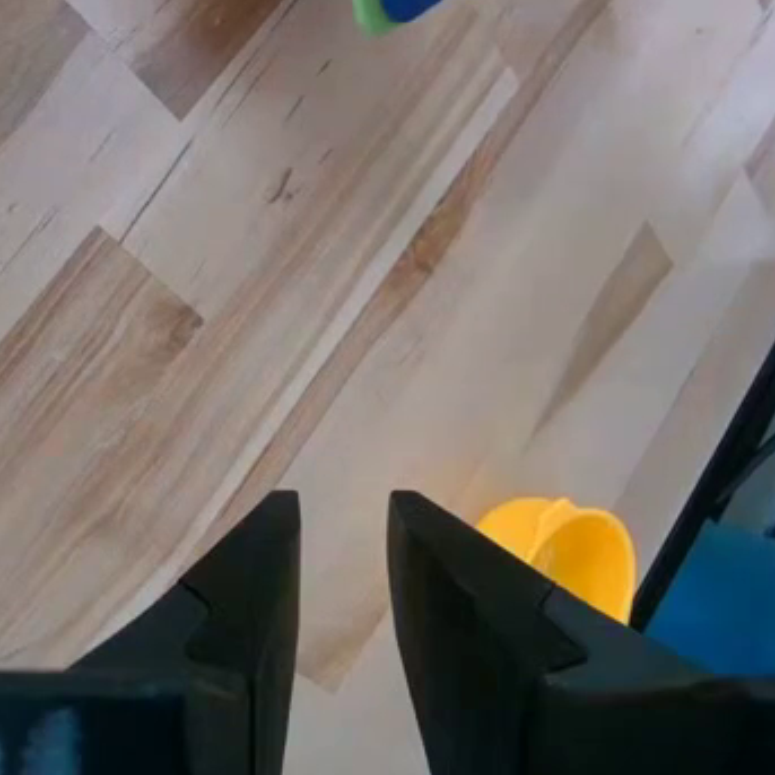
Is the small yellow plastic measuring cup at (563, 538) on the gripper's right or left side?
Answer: right
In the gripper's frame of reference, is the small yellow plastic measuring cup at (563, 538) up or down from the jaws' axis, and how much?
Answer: down: 3.8 in
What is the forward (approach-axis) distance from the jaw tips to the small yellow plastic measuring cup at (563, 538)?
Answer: 6.3 in
